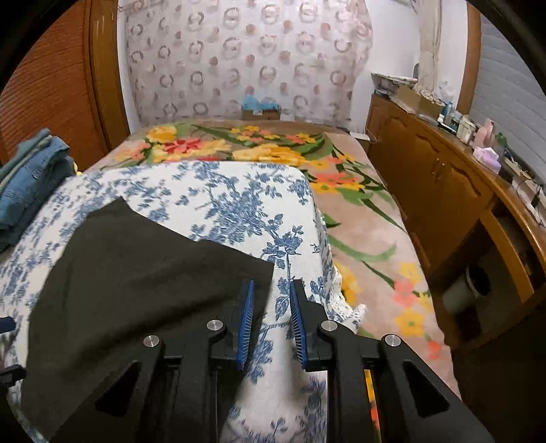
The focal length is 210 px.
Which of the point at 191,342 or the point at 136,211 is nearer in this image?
the point at 191,342

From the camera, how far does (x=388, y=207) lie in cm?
68.5

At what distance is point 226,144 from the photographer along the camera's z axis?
3.147 ft

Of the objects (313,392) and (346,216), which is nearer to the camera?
(313,392)

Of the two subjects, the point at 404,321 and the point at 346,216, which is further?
the point at 346,216

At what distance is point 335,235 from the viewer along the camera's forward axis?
0.574 meters

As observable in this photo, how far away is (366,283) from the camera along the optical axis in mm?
474

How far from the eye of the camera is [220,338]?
7.4 cm

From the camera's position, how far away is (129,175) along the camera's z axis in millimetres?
296

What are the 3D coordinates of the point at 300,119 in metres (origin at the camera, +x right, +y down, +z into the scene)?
(0.280, -1.036, 1.715)

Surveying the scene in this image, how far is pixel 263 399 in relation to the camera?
0.105m

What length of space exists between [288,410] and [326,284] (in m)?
0.114

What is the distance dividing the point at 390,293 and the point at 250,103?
1750 mm

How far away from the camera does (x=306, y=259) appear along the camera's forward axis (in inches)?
7.24

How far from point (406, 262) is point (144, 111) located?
239.6 cm

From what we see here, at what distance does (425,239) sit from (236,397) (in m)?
1.333

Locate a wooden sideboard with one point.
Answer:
(460, 190)

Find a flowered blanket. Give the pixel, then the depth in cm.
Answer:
(273, 150), 92.5 cm

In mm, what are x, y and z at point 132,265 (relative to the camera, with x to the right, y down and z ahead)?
(-118, 26, 159)
